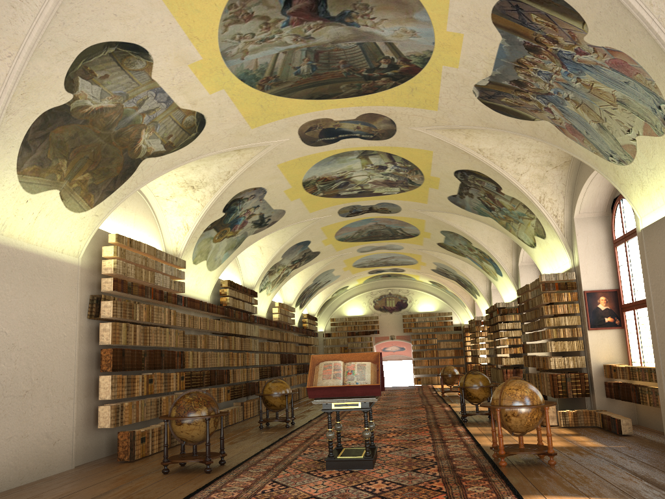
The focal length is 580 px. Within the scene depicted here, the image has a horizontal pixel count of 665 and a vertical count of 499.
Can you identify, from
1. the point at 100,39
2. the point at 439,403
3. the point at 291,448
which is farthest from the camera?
the point at 439,403

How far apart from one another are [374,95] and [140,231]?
23.2 ft

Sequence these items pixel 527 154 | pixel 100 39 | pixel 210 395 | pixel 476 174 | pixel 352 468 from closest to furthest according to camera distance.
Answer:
pixel 100 39 < pixel 352 468 < pixel 210 395 < pixel 527 154 < pixel 476 174

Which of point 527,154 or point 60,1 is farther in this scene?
point 527,154

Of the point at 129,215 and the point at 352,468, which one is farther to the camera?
the point at 129,215

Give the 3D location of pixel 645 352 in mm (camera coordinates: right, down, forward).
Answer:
(7183, 2096, 13199)

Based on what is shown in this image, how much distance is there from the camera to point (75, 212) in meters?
11.3

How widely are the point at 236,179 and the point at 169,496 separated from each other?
9.01 metres

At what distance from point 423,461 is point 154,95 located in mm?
8186

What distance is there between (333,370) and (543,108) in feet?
20.4

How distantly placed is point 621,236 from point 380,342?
27.5 m

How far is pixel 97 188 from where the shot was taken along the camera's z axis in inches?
455

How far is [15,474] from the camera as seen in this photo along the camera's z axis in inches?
380

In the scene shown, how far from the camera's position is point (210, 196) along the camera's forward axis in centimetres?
1572

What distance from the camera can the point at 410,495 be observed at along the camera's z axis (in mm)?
7719

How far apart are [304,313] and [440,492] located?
3075 cm

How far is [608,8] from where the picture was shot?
7576 millimetres

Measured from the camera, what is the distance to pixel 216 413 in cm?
1061

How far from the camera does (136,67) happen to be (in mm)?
9651

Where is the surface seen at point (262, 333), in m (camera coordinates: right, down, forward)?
(-2.96, 3.05, 24.18)

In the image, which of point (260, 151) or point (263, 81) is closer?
point (263, 81)

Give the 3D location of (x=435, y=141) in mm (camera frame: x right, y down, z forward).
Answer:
(2601, -3007, 14552)

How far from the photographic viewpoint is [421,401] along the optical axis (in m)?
24.3
